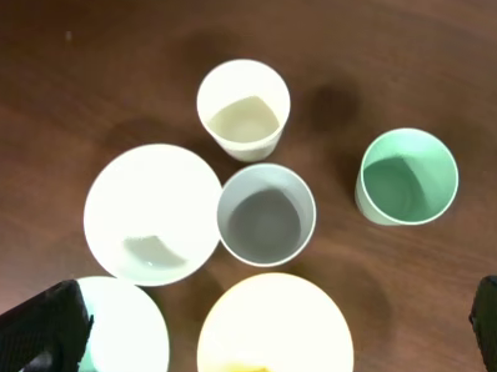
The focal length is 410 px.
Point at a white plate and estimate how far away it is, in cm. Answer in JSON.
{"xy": [151, 231], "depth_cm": 38.7}
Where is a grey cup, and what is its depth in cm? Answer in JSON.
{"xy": [267, 207], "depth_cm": 38.7}
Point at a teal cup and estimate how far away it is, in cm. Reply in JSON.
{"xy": [406, 182], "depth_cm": 39.4}
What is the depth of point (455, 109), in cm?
42.9
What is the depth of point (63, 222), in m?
0.390
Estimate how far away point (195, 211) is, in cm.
39.0
